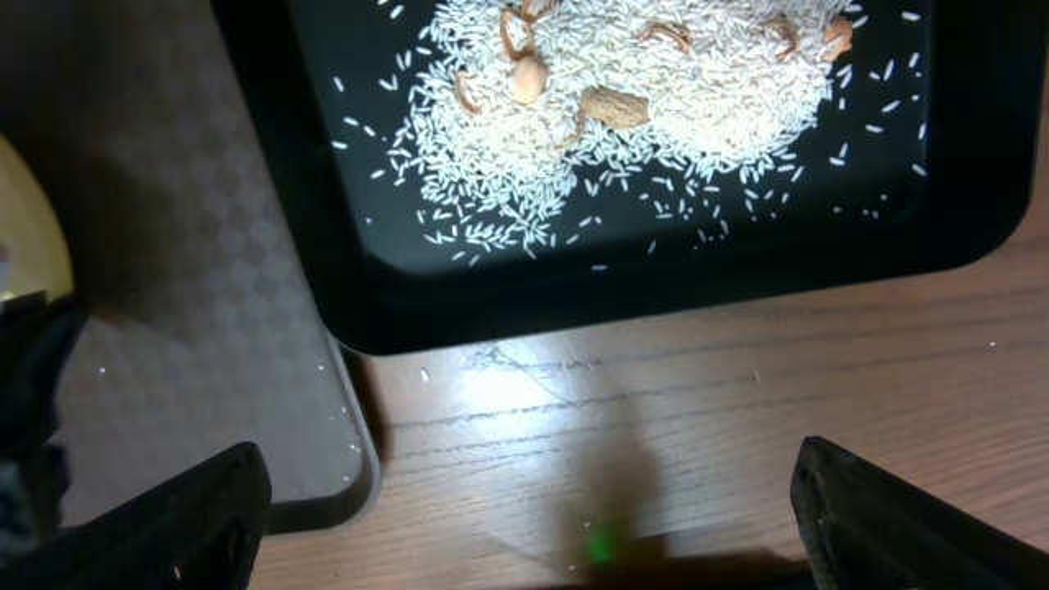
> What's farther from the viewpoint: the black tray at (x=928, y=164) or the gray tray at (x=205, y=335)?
gray tray
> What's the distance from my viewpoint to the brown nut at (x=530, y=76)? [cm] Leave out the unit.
21.6
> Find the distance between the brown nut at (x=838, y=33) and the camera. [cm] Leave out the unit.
20.5
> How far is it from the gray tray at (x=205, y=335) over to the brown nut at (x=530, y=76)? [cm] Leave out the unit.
21.0
